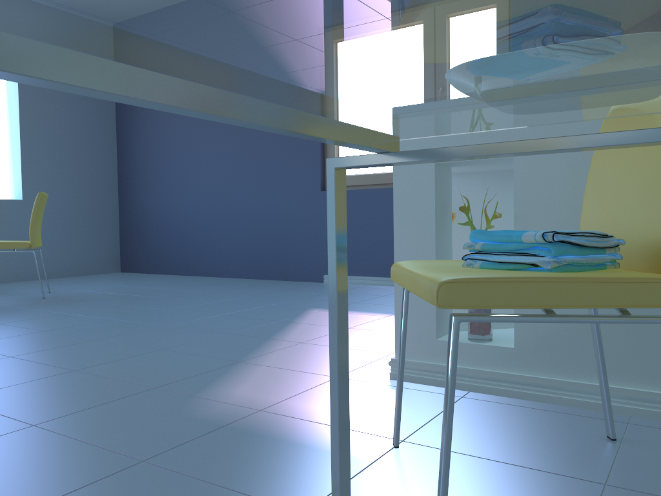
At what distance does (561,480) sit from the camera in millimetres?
1010

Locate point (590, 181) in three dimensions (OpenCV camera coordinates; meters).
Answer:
(0.52, -0.13, 1.14)

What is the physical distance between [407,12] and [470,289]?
20.3 inches

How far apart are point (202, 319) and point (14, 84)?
3.51m

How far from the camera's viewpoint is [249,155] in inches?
190

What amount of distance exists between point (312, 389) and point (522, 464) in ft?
2.17

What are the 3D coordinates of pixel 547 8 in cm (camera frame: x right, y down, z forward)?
(12, -14, 33)

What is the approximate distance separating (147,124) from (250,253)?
5.77 ft

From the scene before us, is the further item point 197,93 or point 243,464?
point 243,464

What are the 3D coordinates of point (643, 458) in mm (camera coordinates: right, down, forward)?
(599, 403, 1097)

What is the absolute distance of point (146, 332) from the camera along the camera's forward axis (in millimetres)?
2478

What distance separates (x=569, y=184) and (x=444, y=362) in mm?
578

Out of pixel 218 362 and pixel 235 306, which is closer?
pixel 218 362

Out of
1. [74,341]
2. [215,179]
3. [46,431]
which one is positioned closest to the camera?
[46,431]

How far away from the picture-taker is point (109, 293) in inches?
157

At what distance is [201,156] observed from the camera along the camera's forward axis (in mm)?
5139

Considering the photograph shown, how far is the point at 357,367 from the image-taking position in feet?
6.00

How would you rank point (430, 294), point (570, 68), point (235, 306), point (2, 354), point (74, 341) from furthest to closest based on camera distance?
1. point (235, 306)
2. point (74, 341)
3. point (2, 354)
4. point (430, 294)
5. point (570, 68)

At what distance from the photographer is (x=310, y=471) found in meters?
1.06

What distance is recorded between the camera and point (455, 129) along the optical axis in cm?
75

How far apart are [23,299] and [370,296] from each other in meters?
2.26

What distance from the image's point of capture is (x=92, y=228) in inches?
219

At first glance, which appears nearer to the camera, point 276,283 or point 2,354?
point 2,354
